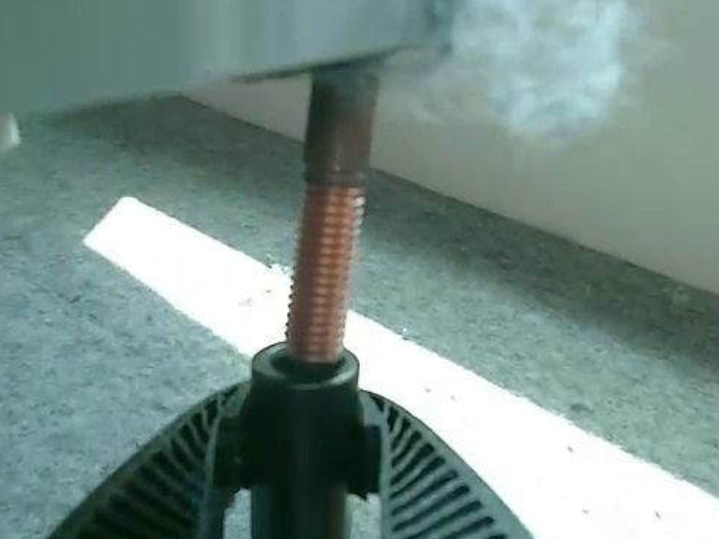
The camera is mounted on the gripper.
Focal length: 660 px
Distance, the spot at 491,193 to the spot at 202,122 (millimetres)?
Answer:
292mm.
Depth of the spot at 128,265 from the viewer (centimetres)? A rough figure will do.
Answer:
40cm.
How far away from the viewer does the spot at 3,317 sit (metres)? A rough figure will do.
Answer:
0.35m.
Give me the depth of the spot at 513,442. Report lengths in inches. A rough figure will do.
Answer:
12in.
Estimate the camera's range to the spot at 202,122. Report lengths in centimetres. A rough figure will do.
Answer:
64cm.
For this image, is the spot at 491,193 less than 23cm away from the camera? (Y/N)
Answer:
N.
